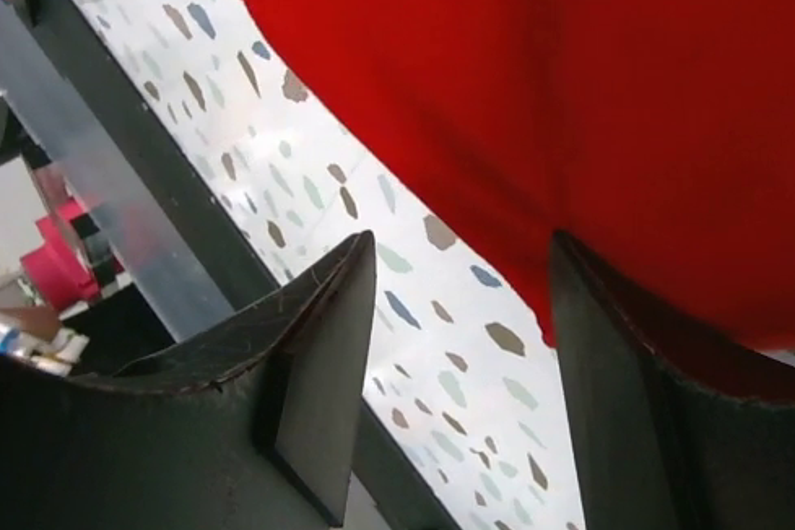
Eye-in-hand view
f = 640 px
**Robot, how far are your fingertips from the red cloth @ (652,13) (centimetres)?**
7.1 centimeters

